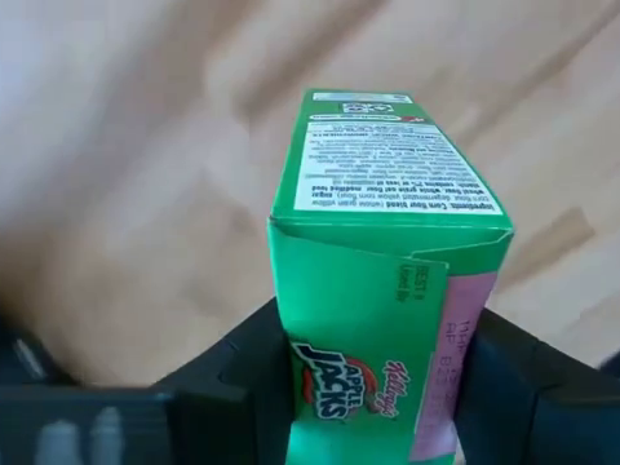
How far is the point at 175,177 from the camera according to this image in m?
0.264

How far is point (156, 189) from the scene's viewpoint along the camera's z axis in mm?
266

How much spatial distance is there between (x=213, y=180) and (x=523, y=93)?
19.9cm

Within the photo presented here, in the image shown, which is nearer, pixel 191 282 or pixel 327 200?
pixel 327 200

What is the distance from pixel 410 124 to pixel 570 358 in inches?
2.66

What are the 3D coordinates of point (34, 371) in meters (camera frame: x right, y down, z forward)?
(-0.187, 0.094, 0.292)

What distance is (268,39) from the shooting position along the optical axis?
9.43 inches

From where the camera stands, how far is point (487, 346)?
2.84 inches

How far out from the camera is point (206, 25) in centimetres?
23.7

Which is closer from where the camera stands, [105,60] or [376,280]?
[376,280]

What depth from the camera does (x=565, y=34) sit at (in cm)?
24.0

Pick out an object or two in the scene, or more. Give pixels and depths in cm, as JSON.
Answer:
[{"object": "green cereal box", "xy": [384, 220], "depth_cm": 6.4}]

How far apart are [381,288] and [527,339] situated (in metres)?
0.030

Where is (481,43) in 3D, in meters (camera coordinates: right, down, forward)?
(0.101, -0.112, 0.241)

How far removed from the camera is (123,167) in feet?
0.858

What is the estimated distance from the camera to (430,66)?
24.5cm

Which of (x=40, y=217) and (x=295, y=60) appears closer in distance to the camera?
(x=295, y=60)

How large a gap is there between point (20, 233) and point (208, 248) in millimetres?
118
